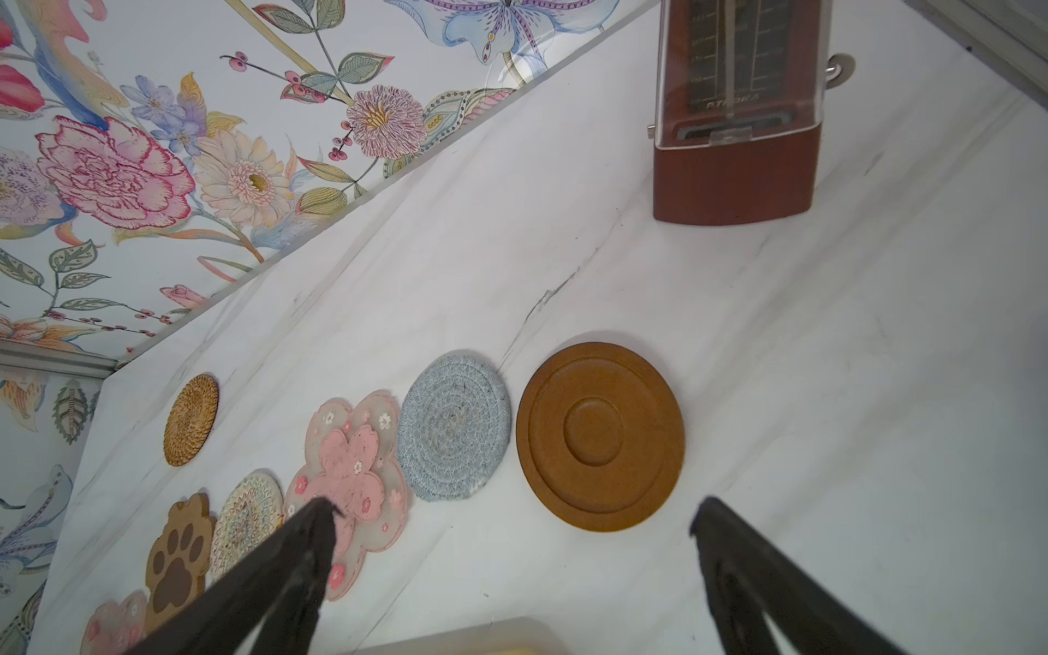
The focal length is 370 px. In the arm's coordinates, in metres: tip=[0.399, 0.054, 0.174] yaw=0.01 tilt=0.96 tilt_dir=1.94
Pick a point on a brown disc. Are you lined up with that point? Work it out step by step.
Brown disc: pixel (598, 415)
Going straight down, the gripper lands at: (621, 495)
Error right in the picture ≈ -0.010 m
Error up in the picture ≈ 0.045 m
Picture right, in the arm's axes = (cos(yaw), sin(yaw)) = (cos(0.01), sin(0.01)) = (1.000, 0.010)
Picture up, in the arm's axes = (-sin(yaw), cos(yaw)) = (-0.010, 1.000)
Move = error right × picture right + error up × picture up = -0.010 × (1.000, 0.010) + 0.045 × (-0.010, 1.000) = (-0.010, 0.045) m
Target = tip + move = (0.399, 0.054) + (-0.010, 0.045) = (0.389, 0.099) m
Length of the move = √((-0.010)² + 0.045²) = 0.046 m
Lined up (within 0.02 m)? 0.046 ≥ 0.02, so no
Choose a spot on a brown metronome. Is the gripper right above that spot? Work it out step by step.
Brown metronome: pixel (744, 51)
Going straight down, the gripper lands at: (621, 495)
Error right in the picture ≈ 0.098 m
Error up in the picture ≈ 0.179 m
Picture right, in the arm's axes = (cos(yaw), sin(yaw)) = (cos(0.01), sin(0.01)) = (1.000, 0.010)
Picture up, in the arm's axes = (-sin(yaw), cos(yaw)) = (-0.010, 1.000)
Move = error right × picture right + error up × picture up = 0.098 × (1.000, 0.010) + 0.179 × (-0.010, 1.000) = (0.096, 0.180) m
Target = tip + move = (0.399, 0.054) + (0.096, 0.180) = (0.495, 0.234) m
Length of the move = √(0.096² + 0.180²) = 0.204 m
Lined up (within 0.02 m)? 0.204 ≥ 0.02, so no
